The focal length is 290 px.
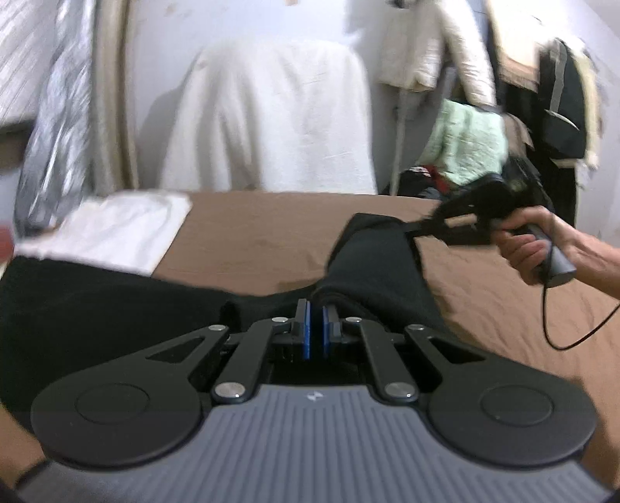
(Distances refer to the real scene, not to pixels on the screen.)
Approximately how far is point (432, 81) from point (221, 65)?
35.02 inches

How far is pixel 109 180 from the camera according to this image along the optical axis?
1044mm

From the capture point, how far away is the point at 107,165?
3.314 ft

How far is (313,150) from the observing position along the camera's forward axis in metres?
1.162

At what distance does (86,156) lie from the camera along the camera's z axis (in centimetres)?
92.7

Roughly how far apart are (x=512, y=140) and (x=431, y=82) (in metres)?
0.710

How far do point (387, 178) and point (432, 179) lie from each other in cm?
27.2

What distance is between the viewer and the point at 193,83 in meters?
0.952

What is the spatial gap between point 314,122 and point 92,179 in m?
1.033

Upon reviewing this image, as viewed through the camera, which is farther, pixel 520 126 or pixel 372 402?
pixel 520 126

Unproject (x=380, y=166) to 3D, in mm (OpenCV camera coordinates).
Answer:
(350, -469, 1458)

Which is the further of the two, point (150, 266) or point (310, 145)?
point (310, 145)

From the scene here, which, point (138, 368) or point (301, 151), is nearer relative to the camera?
point (138, 368)

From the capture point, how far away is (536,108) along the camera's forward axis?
1.158 m

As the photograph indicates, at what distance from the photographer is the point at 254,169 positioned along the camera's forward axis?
1099mm

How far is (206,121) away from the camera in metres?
1.004

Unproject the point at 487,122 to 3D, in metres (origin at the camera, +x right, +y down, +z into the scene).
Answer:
(0.957, -0.733, 1.270)
